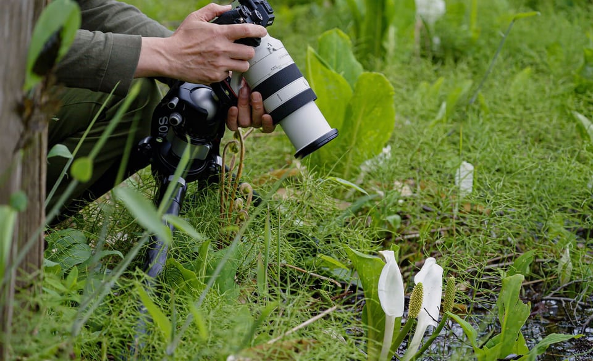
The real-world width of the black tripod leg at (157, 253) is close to 0.03 metres.
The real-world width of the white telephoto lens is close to 0.08 metres.
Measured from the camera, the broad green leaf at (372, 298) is 1.42 metres away.
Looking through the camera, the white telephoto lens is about 1.52 metres away.
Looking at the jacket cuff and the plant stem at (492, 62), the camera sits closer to the jacket cuff.
